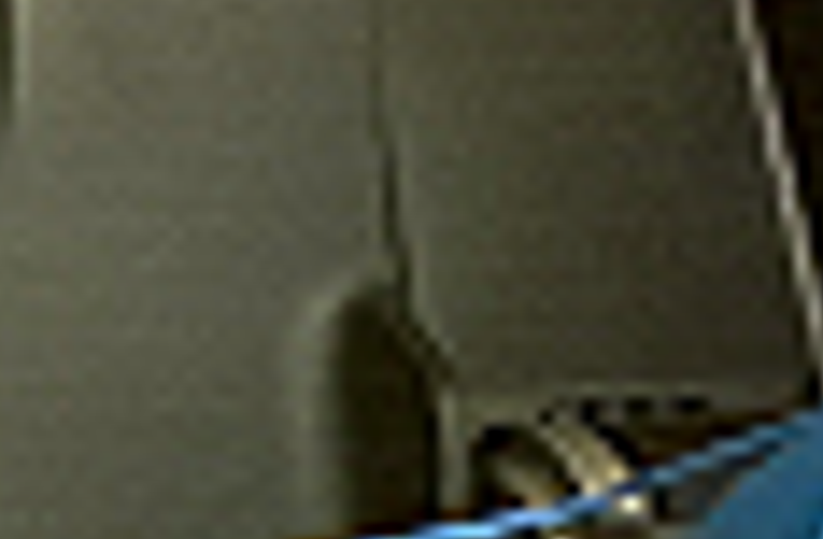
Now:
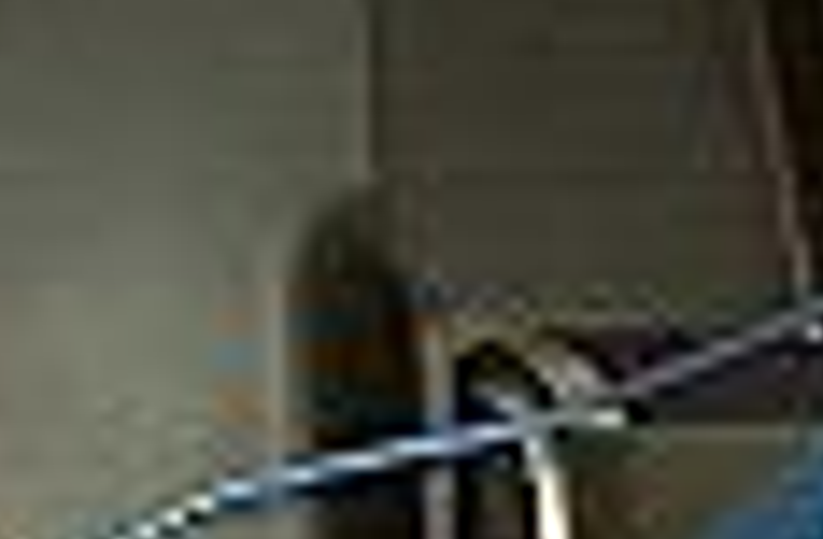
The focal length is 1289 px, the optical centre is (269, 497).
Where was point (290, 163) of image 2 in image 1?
[309, 246]
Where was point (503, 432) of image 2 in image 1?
[526, 518]
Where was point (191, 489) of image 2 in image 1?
out of view
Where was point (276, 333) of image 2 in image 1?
[297, 416]
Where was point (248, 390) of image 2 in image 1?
[269, 473]
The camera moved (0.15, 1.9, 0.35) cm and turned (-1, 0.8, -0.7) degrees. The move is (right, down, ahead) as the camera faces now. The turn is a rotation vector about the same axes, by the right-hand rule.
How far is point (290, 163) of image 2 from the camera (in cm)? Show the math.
Match in image 1: (309, 246)
Lens distortion: small
With the camera's turn undone = (309, 246) rotated by (1, -0.8, 0.7) degrees = (294, 223)
Disparity in y = 223 − 163 = 60 px
Pixels from centre = 223 − 497 = -274 px
Depth = (focal length × move down − pixels from centre × move ahead) / disparity = (1289 × 1.9 − (-274) × 0.35) / 60 = (2449.1 − (-95.9)) / 60 = 2545 / 60 = 42.4 cm
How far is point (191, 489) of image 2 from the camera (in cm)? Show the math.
Match in image 1: out of view, so can't triangulate
Depth ≈ 39.6 cm
